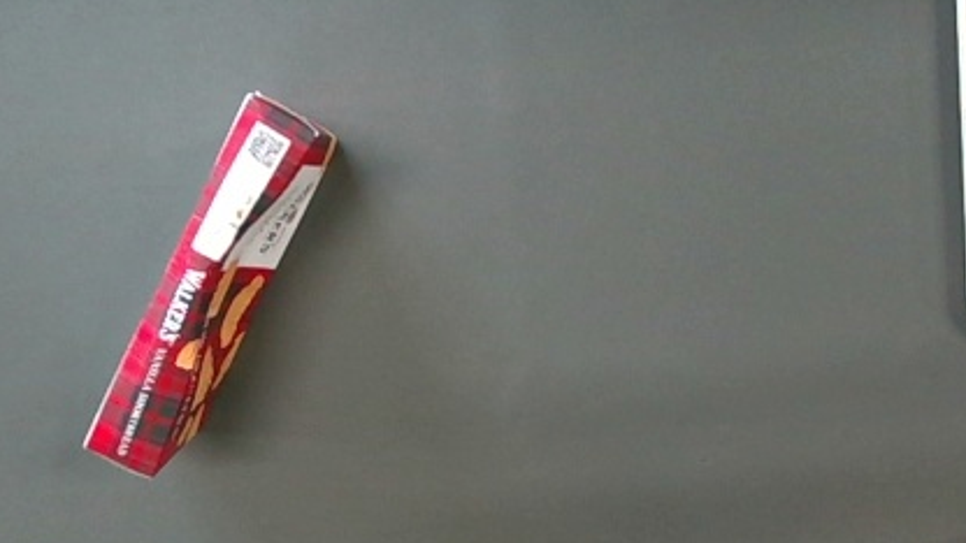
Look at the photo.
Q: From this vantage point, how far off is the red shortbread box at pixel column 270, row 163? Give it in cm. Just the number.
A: 44.9
